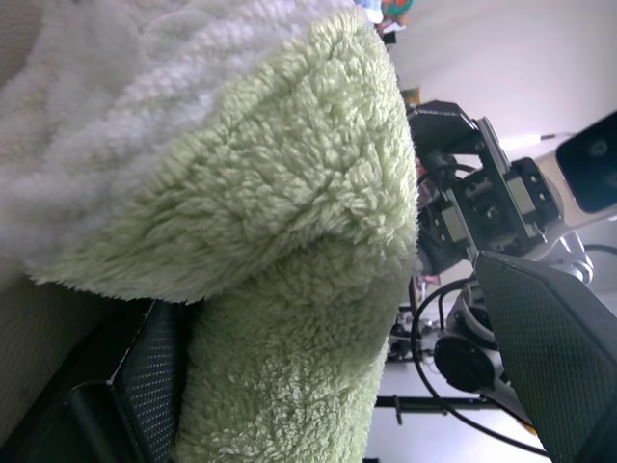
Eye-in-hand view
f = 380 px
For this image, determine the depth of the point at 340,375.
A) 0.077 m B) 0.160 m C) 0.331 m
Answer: A)
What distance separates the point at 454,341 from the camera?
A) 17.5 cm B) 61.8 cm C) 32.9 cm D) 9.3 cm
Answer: C)
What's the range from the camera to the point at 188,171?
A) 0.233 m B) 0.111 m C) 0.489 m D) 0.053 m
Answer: D)
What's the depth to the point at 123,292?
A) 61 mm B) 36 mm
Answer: A)
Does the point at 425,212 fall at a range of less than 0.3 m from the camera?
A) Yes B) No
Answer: A)
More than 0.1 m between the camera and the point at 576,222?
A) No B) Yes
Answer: B)
